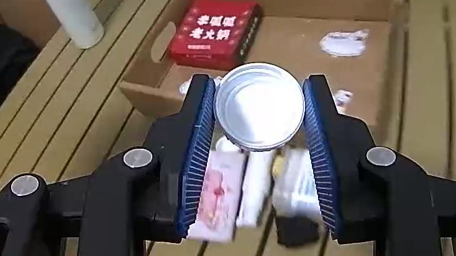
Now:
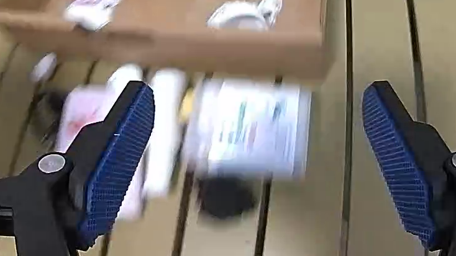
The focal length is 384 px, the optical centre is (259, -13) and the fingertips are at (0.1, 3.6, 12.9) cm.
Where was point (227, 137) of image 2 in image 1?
[305, 188]
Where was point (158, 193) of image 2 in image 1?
[248, 225]
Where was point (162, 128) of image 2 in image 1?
[256, 178]
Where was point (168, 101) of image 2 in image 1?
[262, 161]
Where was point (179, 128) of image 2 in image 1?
[270, 181]
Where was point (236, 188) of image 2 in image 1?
[306, 225]
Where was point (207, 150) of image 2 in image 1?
[289, 197]
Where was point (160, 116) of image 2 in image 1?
[255, 170]
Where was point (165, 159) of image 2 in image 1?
[256, 201]
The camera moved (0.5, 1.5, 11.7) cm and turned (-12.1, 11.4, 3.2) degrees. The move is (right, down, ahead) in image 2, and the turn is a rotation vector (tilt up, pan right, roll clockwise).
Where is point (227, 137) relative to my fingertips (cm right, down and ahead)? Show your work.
Match in image 1: (305, 188)
Lens distortion: too large to triangulate
Depth by eye: about 23.8 cm
Right of the camera: about -2.1 cm
Down from the camera: about 9.9 cm
Offset = (right, down, depth) - fingertips = (-2.1, 9.9, 23.8) - (0.1, 3.6, 12.9) = (-2.2, 6.3, 10.9) cm
Would the fingertips close on that exact spot? no
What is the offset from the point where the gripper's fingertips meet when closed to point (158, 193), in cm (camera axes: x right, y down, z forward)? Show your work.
Match in image 1: (248, 225)
Lens distortion: too large to triangulate
Depth by eye: about 24.4 cm
Right of the camera: about -7.3 cm
Down from the camera: about 15.1 cm
Offset = (right, down, depth) - fingertips = (-7.3, 15.1, 24.4) - (0.1, 3.6, 12.9) = (-7.4, 11.5, 11.5) cm
Would the fingertips close on that exact spot? no
